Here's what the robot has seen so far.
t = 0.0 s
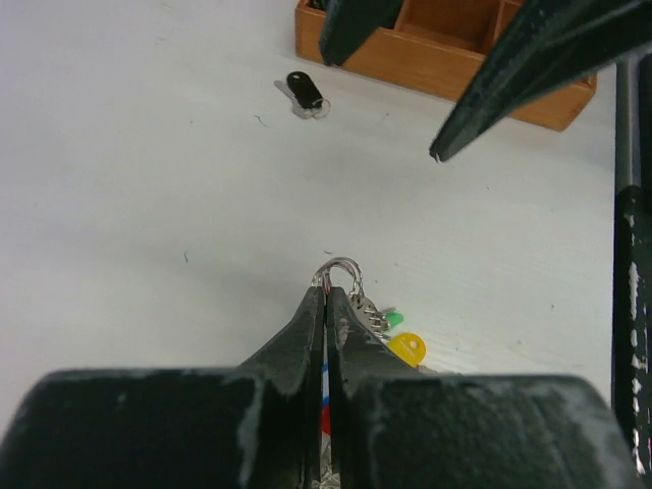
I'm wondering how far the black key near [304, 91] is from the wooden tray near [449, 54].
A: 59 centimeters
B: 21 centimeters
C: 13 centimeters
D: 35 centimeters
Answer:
C: 13 centimeters
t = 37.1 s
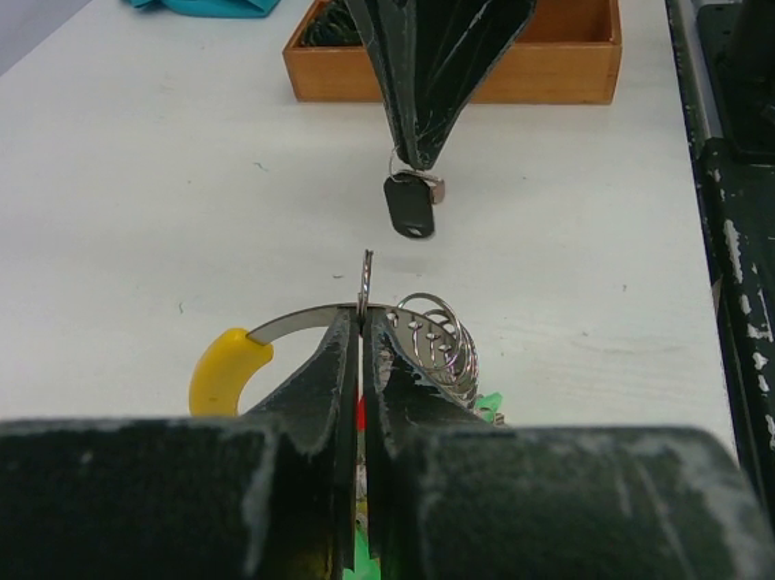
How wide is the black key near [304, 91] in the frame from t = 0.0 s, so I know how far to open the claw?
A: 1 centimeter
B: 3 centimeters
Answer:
B: 3 centimeters
